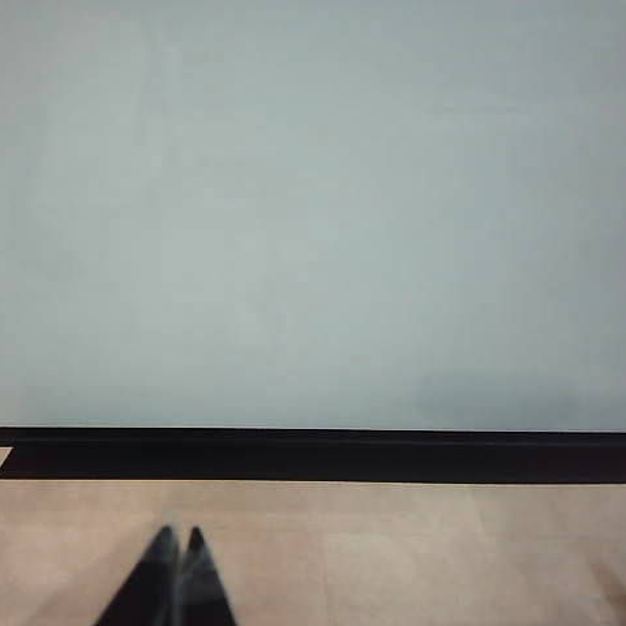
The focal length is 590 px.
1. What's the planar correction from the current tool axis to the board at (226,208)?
Left by 1 millimetre / down by 67 millimetres
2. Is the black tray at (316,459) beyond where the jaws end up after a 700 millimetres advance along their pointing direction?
No
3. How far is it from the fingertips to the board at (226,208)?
372 millimetres
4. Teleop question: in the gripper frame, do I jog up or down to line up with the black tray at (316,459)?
Down
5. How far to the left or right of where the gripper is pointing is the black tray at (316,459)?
Right by 75 millimetres
